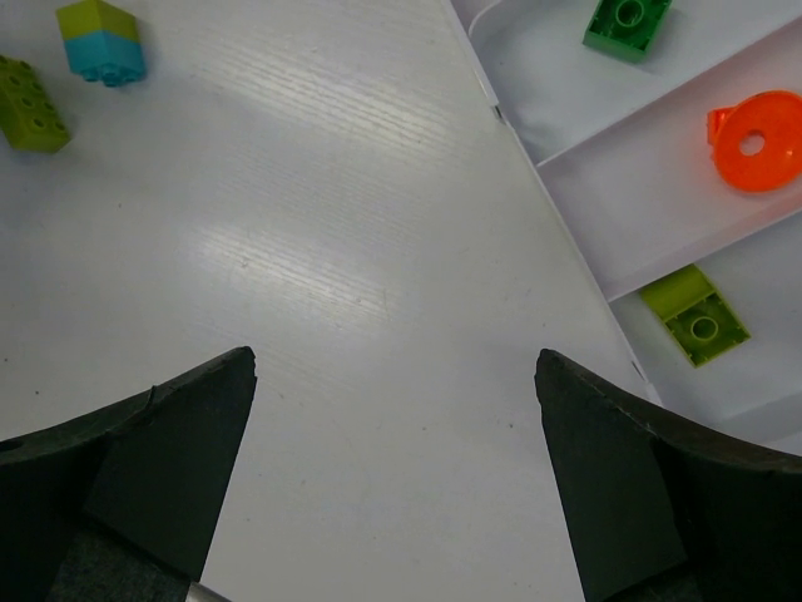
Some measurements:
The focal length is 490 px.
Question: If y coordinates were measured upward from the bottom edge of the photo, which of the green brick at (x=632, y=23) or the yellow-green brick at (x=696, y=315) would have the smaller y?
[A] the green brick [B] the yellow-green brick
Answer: B

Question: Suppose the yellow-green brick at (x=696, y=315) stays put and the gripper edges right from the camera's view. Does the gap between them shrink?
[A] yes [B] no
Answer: A

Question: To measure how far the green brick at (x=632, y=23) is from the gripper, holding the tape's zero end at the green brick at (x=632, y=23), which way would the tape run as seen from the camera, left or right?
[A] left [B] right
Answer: A

